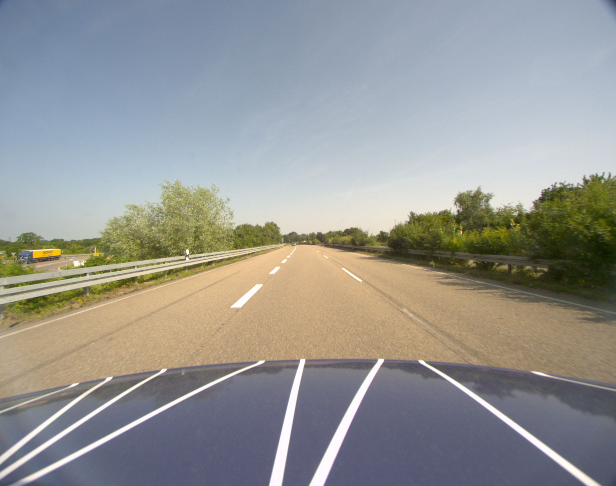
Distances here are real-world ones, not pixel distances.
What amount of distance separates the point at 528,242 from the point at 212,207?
76.0ft

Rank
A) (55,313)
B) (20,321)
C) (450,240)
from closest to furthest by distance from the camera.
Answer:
1. (20,321)
2. (55,313)
3. (450,240)

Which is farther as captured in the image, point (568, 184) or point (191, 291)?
point (568, 184)

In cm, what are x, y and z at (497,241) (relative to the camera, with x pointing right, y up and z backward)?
(752, 7, -937)

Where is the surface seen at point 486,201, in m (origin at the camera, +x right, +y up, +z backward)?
(31.40, 7.35, -41.51)

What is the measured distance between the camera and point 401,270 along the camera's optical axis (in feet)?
39.3

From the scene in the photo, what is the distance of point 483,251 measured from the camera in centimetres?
934

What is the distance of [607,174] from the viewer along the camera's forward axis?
35.3m

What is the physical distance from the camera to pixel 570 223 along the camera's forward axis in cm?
615

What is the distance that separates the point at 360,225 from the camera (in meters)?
32.9

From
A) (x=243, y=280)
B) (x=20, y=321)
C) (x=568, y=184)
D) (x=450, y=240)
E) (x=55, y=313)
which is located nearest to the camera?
(x=20, y=321)

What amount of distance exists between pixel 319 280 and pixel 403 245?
30.7ft

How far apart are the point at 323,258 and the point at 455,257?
36.0 ft

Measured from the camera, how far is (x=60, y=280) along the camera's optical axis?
614 centimetres

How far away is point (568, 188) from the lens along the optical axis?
37.7 m

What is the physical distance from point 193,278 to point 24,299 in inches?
245

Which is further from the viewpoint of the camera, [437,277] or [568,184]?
[568,184]

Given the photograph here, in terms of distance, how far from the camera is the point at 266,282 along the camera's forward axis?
31.4ft

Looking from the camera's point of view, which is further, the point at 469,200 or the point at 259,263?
the point at 469,200

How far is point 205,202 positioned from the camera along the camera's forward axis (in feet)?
63.4

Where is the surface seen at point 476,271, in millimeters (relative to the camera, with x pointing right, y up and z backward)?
(7448, -1286, -10400)

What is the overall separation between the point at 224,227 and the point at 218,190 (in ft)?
14.1

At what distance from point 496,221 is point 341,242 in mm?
26504
